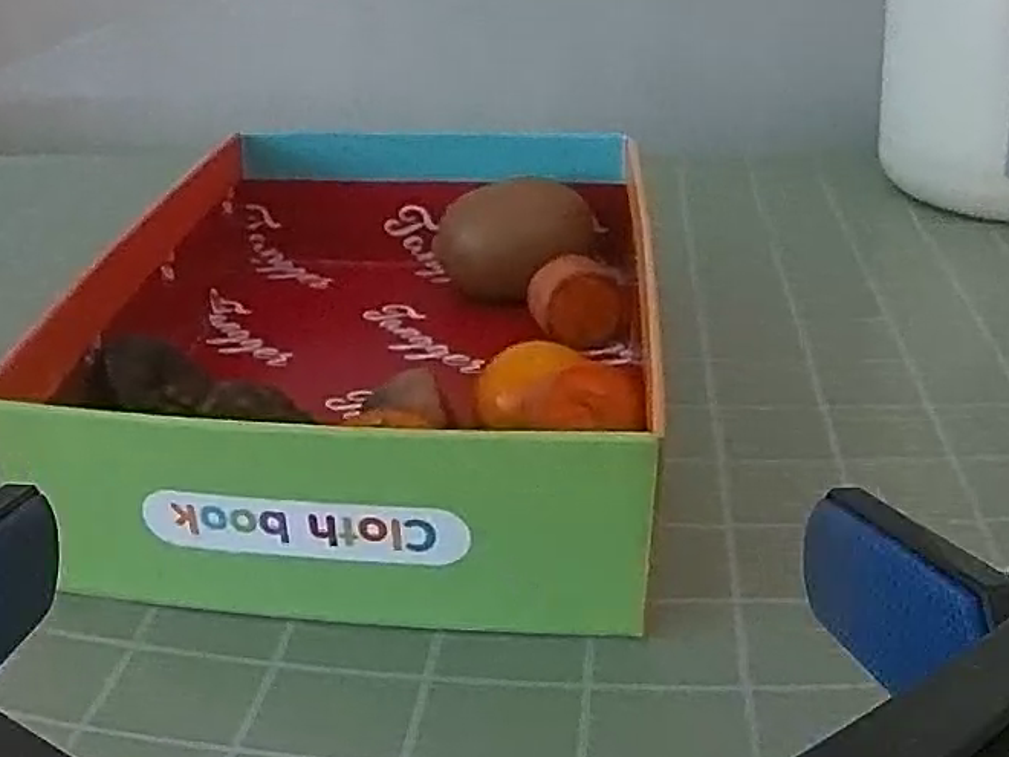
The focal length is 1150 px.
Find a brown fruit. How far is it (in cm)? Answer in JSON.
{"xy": [499, 231], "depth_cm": 43.4}
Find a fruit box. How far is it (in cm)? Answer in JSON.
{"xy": [286, 265], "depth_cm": 49.1}
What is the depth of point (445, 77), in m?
0.660
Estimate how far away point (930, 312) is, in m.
0.423
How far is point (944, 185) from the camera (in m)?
0.513
